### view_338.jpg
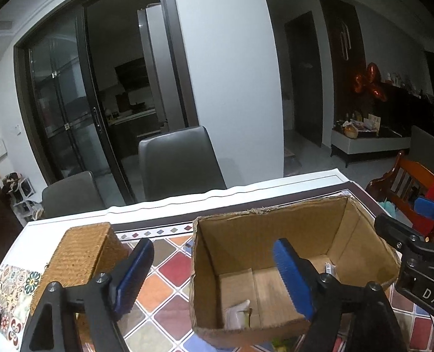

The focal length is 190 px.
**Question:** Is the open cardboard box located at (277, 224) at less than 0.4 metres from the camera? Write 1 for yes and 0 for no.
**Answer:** 1

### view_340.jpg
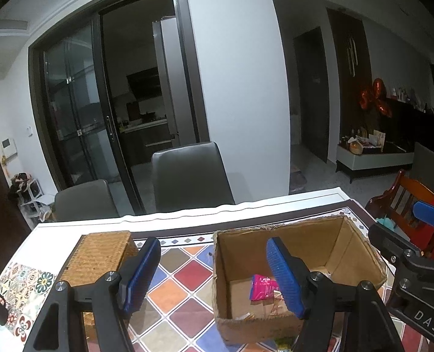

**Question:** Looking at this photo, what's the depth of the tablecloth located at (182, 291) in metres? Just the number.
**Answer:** 0.334

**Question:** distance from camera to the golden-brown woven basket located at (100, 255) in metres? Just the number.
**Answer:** 0.327

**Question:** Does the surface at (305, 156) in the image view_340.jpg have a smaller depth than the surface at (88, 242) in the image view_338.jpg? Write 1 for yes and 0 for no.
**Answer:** 0

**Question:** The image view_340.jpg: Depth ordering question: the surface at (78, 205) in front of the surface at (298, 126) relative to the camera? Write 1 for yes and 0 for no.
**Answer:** 1

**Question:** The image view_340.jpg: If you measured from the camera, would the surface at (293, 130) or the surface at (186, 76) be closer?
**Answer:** surface at (186, 76)

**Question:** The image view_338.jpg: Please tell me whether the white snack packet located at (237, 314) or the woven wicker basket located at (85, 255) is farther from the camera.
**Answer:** woven wicker basket

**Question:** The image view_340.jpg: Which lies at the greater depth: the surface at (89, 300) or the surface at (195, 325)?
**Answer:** surface at (195, 325)

